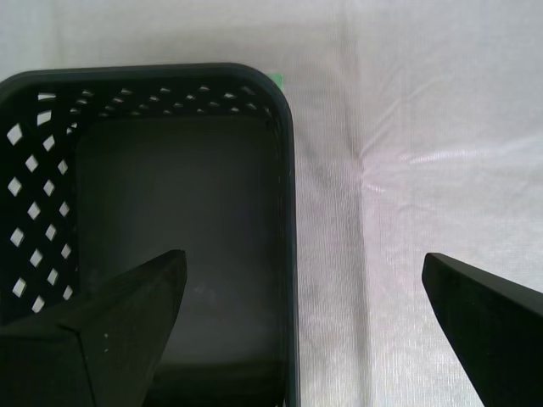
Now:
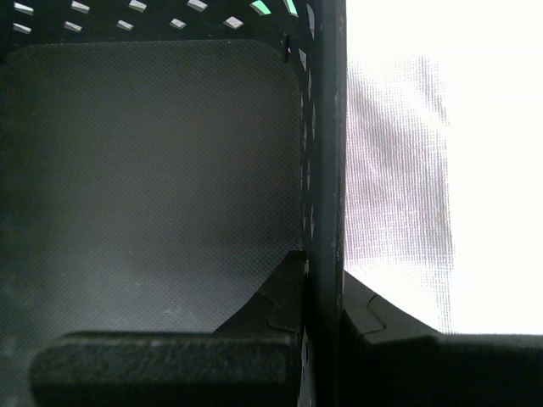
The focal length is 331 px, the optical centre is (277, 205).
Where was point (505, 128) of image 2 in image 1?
[400, 173]
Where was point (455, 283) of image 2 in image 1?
[367, 268]
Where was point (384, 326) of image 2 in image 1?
on the gripper
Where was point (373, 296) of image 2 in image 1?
on the gripper
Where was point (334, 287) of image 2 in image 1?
on the gripper
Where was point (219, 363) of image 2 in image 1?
on the gripper
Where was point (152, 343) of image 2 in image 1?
on the gripper
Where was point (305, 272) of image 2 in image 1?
on the gripper
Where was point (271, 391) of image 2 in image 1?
on the gripper
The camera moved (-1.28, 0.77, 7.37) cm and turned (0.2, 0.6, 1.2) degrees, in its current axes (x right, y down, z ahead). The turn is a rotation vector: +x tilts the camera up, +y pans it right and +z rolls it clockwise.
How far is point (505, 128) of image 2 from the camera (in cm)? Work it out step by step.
Match in image 1: (400, 173)
Lens distortion: small
Corrected for the turn = (400, 173) rotated by (-0.2, -0.6, -1.2) degrees = (395, 172)
Disparity in x = 395 - 505 = -110 px
Pixels from centre = 395 - 277 = 118 px
Depth = (focal length × move right - pixels from centre × move ahead) / disparity = (331 × (-1.28) - 118 × 7.37) / (-110) = (-423.68 - 869.66) / (-110) = -1293.34 / (-110) = 11.8 cm
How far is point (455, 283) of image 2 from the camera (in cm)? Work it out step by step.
Match in image 1: (367, 268)
Lens distortion: small
Corrected for the turn = (367, 268) rotated by (-0.2, -0.6, -1.2) degrees = (365, 267)
Disparity in x = 365 - 455 = -90 px
Pixels from centre = 365 - 277 = 88 px
Depth = (focal length × move right - pixels from centre × move ahead) / disparity = (331 × (-1.28) - 88 × 7.37) / (-90) = (-423.68 - 648.56) / (-90) = -1072.24 / (-90) = 11.9 cm
